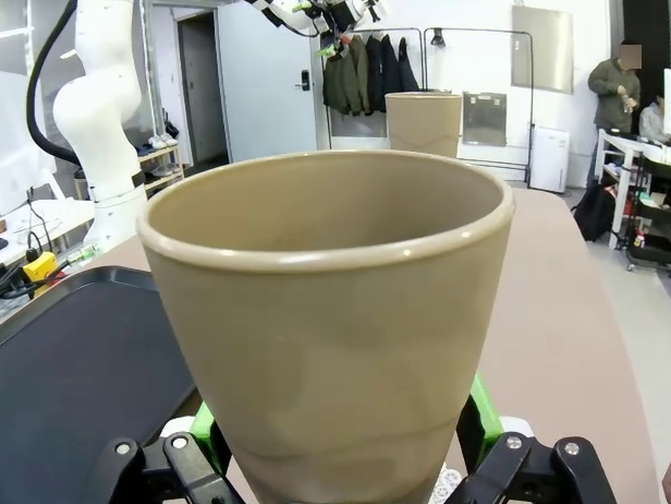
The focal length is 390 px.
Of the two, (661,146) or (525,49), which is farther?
(525,49)

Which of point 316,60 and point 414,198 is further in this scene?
point 316,60

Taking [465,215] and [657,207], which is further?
[657,207]

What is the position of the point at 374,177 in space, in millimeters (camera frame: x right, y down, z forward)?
(12, -23, 121)

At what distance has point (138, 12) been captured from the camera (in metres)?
2.845

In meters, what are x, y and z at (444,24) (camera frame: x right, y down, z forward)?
(1.026, -2.156, 3.206)

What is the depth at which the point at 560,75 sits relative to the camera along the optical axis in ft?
9.827

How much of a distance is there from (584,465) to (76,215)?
1.190 metres

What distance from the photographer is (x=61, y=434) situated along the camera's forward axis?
19.7 centimetres

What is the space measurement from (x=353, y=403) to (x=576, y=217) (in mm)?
2941

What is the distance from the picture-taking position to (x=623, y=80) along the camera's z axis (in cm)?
249.7

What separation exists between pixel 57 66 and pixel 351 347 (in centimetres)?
337.1

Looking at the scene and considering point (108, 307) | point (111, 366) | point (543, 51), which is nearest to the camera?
point (111, 366)

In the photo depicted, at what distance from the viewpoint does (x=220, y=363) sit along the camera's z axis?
0.221 ft

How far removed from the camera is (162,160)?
3186 millimetres

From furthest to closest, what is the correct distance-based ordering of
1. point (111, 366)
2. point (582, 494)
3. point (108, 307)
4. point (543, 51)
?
point (543, 51) > point (108, 307) > point (111, 366) > point (582, 494)

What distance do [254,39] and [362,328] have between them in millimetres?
4340

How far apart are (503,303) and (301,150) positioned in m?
3.942

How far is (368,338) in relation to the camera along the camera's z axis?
6.1 cm

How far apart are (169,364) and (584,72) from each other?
3.986m

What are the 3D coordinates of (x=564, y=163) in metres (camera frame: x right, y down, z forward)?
(2.105, -0.835, 3.148)

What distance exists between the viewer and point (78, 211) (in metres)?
0.981

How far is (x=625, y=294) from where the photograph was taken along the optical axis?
1734 millimetres
